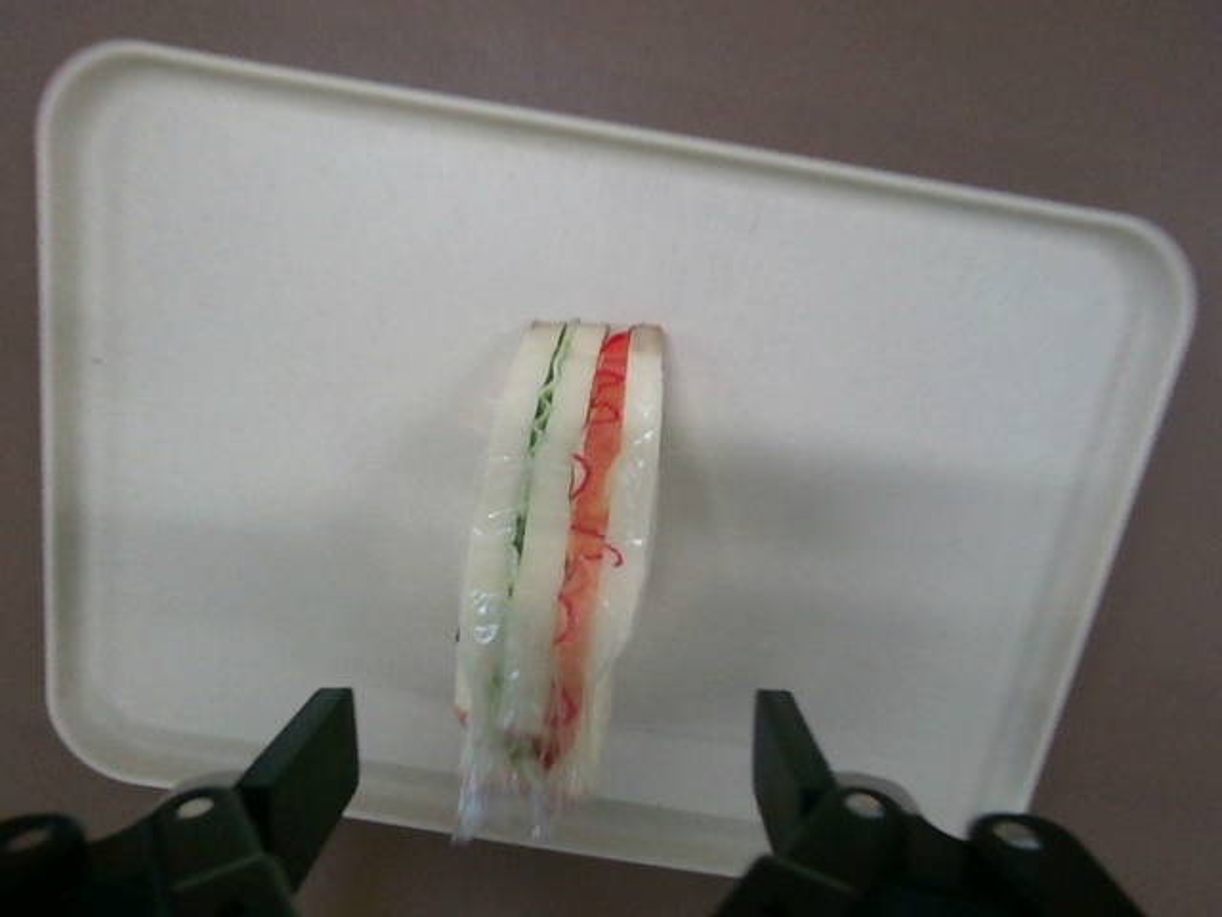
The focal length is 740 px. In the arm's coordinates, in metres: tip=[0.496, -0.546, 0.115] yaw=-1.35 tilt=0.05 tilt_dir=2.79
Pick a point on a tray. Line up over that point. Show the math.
Tray: at (230, 383)
Where the gripper would land: (571, 649)
Offset right in the picture: about -0.126 m
Offset up in the picture: about 0.063 m
Picture right, in the arm's axes = (cos(yaw), sin(yaw)) = (cos(-1.35), sin(-1.35)) = (0.219, -0.976)
Picture up, in the arm's axes = (-sin(yaw), cos(yaw)) = (0.976, 0.219)
Move = offset right * picture right + offset up * picture up = -0.126 * (0.219, -0.976) + 0.063 * (0.976, 0.219) = (0.034, 0.137) m
Goal = tip + move = (0.496, -0.546) + (0.034, 0.137) = (0.530, -0.409) m
Length of the move = sqrt(0.034^2 + 0.137^2) = 0.141 m
Lined up already (within 0.02 m)? 0.141 >= 0.02, so no
